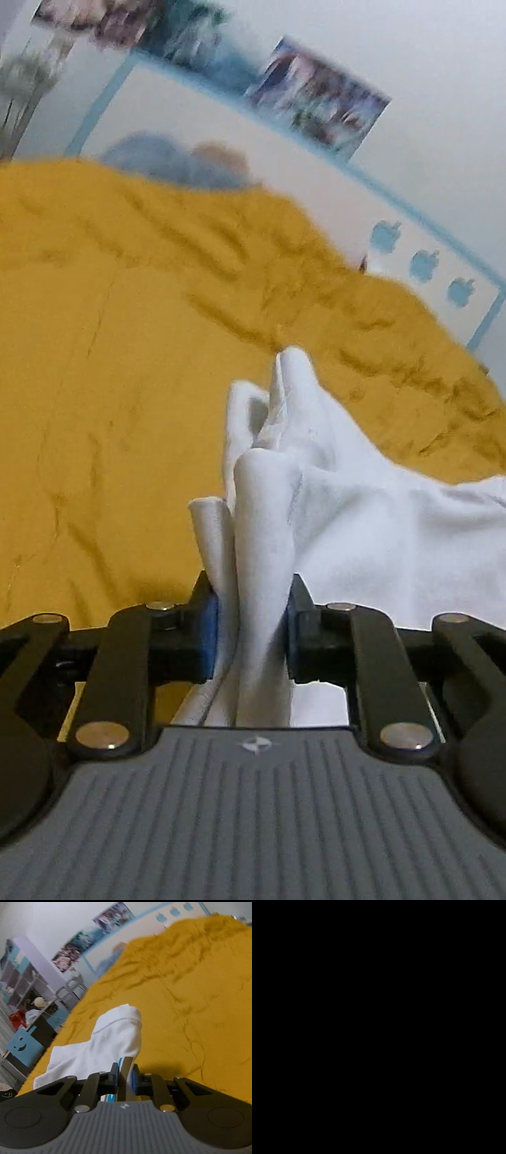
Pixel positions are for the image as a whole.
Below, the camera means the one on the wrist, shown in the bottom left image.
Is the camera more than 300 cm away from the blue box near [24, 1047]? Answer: no
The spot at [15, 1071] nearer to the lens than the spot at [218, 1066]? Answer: no
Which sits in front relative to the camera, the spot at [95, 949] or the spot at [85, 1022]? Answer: The spot at [85, 1022] is closest.
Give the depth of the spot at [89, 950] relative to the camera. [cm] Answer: Depth: 158 cm.
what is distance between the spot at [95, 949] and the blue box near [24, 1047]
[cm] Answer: Just about 152 cm.
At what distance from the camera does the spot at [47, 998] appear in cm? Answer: Estimated at 200 cm.
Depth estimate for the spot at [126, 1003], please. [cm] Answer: About 66 cm.
